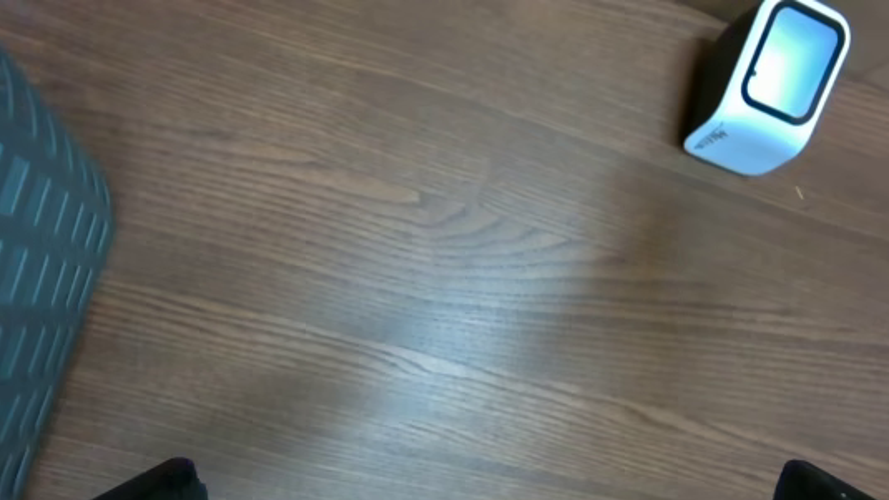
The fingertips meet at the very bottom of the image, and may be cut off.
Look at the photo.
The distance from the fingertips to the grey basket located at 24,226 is 25.0 centimeters.
